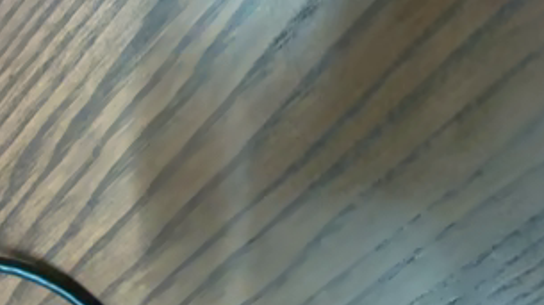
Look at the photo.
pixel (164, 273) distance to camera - 6.4 inches
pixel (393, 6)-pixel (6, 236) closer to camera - pixel (393, 6)
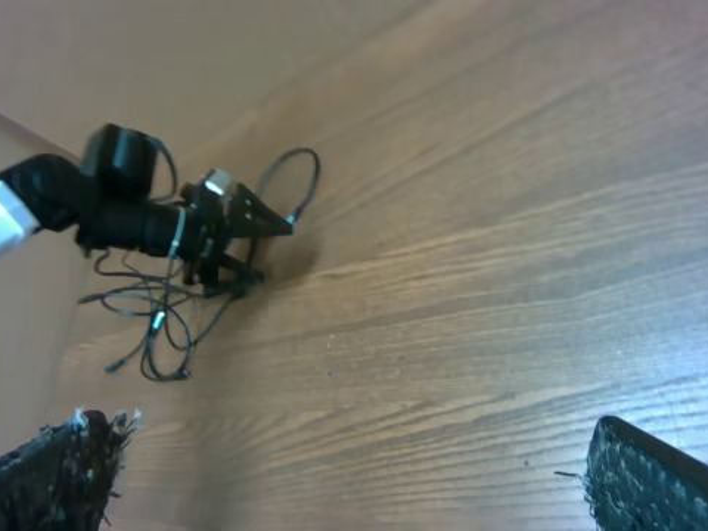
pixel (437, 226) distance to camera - 19.7 inches
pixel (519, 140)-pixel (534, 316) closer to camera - pixel (534, 316)
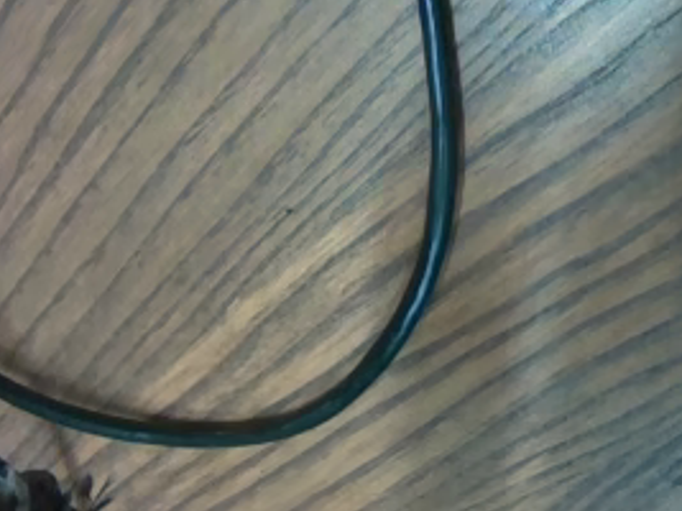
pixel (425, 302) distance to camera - 6.4 inches
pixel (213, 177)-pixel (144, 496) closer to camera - pixel (213, 177)
